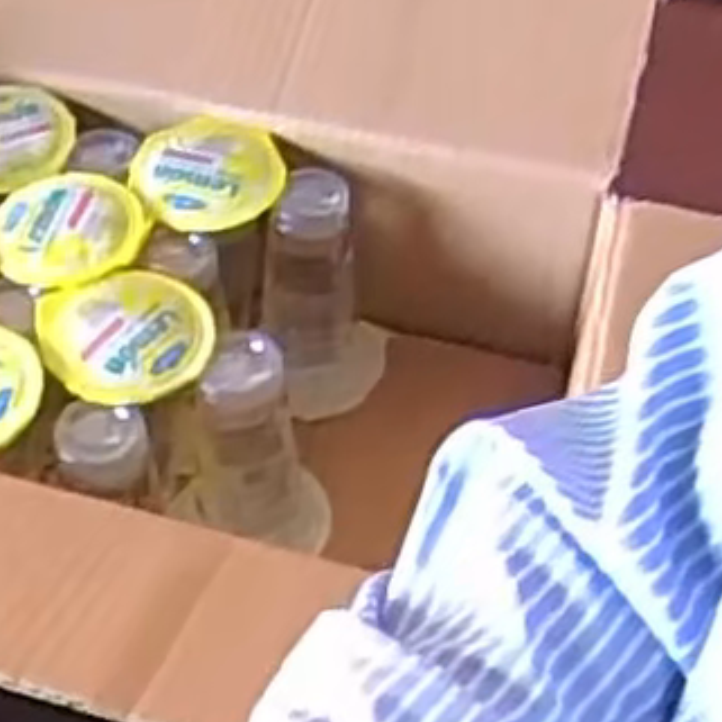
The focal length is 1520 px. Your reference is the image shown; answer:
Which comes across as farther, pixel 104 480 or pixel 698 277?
pixel 104 480

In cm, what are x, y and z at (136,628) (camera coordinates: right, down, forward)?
(-7.7, 9.1, 52.0)

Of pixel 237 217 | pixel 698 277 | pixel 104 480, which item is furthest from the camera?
pixel 237 217

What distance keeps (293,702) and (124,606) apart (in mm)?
187

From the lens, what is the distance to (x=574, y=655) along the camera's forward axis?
0.38m

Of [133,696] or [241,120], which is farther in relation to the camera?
[241,120]

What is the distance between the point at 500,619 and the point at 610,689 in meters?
0.03

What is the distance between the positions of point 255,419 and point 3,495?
120 mm

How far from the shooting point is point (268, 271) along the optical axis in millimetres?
754

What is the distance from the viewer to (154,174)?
72.7 centimetres

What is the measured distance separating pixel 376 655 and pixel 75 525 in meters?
0.24

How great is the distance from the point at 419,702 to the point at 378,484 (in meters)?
0.47

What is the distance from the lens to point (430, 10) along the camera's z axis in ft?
2.56

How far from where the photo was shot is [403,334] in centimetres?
81.3

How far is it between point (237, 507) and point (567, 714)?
0.34 metres

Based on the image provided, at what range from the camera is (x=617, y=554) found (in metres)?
0.38

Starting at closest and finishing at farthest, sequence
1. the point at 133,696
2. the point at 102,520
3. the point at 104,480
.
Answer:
the point at 133,696, the point at 102,520, the point at 104,480

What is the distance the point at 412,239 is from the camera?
2.539 ft

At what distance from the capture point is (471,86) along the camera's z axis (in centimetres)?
78.4

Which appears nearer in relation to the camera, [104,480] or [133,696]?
[133,696]

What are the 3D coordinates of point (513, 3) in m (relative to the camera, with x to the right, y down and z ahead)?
(0.077, -0.182, 0.781)

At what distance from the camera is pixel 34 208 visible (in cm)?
70.5

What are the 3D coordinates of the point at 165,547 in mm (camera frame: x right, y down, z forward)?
(-73, 69, 564)
